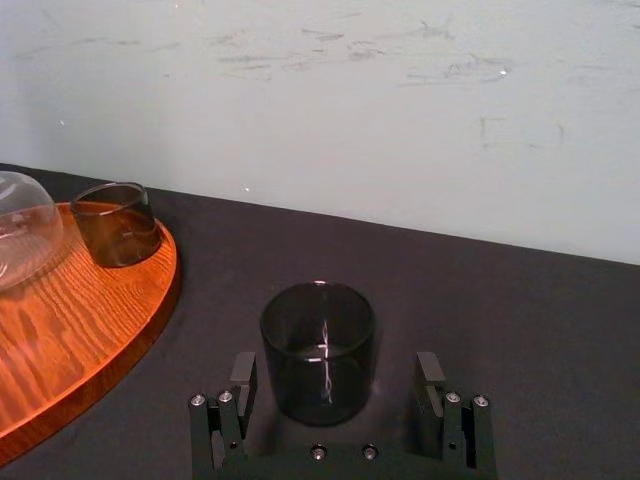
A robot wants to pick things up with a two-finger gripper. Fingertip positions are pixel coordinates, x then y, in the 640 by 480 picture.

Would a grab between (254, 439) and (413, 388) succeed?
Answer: No

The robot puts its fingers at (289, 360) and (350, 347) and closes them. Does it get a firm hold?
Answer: No

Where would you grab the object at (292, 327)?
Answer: [[248, 358], [391, 348]]

